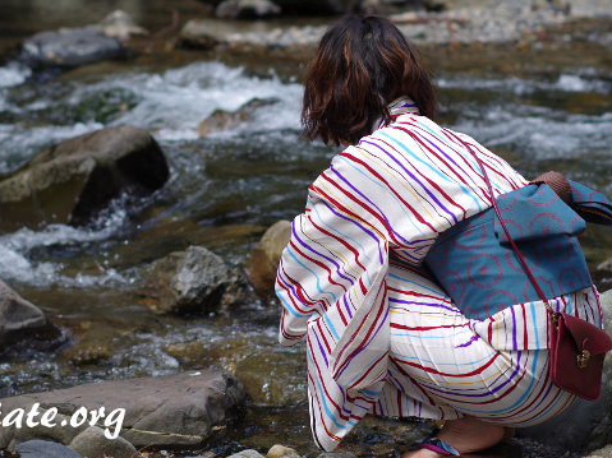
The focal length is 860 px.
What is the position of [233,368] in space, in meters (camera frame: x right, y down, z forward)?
(-0.34, 0.65, 4.00)

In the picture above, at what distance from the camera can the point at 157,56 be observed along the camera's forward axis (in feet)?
36.0

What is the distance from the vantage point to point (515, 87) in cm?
939

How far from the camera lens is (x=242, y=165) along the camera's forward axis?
702 cm

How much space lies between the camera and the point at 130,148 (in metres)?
6.21

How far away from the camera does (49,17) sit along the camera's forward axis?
13.6 meters

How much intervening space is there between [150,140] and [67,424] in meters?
3.43

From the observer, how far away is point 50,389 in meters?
3.82

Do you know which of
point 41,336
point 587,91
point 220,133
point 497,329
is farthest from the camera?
point 587,91

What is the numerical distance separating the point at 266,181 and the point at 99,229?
1404 millimetres

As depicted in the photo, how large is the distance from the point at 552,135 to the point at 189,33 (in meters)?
5.61

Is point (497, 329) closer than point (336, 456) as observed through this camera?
Yes

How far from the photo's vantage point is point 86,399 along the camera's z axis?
11.2 ft

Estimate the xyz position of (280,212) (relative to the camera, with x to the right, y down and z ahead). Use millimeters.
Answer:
(-180, -117, 6012)

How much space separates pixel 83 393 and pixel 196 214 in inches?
106

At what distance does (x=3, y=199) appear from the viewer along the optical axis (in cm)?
592

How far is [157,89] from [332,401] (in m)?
7.14

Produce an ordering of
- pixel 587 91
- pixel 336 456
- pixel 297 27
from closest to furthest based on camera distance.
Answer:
pixel 336 456 → pixel 587 91 → pixel 297 27

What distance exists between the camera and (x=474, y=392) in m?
2.67

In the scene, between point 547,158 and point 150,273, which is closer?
point 150,273

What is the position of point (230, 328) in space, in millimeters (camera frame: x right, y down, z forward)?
(-390, 515, 4434)

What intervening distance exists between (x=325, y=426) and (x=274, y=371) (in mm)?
1093

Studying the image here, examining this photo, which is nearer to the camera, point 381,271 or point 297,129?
point 381,271
